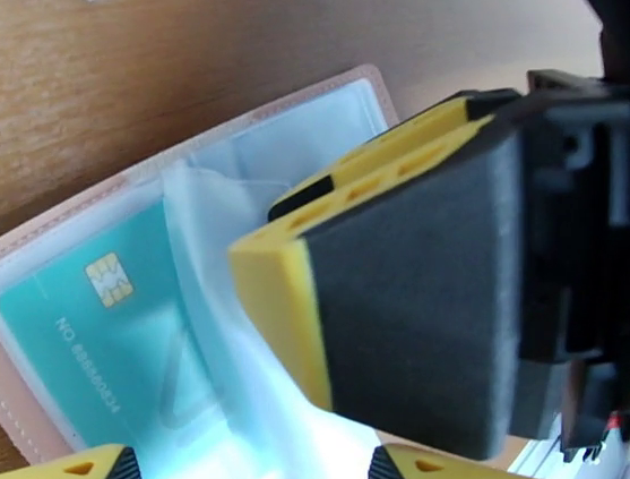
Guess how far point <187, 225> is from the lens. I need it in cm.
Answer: 11.5 centimetres.
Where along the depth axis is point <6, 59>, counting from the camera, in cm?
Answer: 9.1 centimetres.
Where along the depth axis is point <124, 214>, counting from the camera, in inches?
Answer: 4.3 inches.
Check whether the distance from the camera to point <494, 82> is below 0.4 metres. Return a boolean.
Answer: True
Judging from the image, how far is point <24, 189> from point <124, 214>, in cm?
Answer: 2.6 centimetres.
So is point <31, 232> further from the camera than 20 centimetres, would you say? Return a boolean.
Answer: False
